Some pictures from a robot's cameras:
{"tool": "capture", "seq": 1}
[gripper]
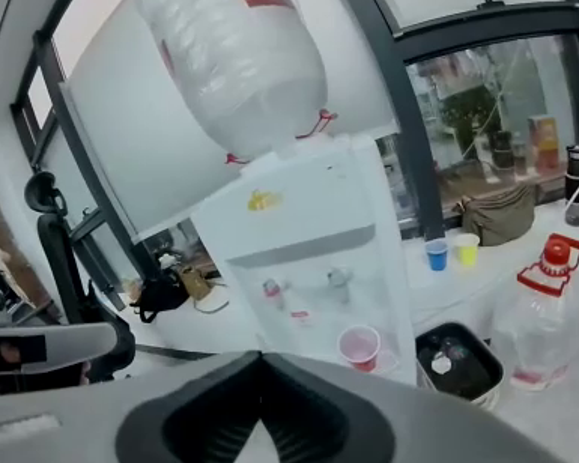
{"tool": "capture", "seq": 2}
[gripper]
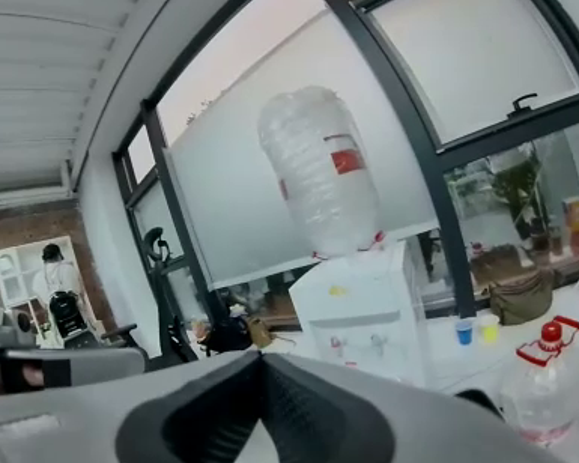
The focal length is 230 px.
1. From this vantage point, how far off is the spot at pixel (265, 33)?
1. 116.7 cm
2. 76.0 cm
1
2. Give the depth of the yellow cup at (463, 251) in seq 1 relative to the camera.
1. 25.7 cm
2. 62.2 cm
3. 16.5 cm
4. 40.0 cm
2
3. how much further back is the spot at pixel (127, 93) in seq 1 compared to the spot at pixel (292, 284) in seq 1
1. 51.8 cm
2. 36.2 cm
1
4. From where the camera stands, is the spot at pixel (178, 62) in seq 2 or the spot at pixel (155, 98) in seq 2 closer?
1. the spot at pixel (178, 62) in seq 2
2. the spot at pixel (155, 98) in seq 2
1
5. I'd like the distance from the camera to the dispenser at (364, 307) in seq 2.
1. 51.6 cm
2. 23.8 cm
1
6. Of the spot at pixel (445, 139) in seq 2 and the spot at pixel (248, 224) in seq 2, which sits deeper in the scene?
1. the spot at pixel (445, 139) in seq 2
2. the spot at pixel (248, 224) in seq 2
2
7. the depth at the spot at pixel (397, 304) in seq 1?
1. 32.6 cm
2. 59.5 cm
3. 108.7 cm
1
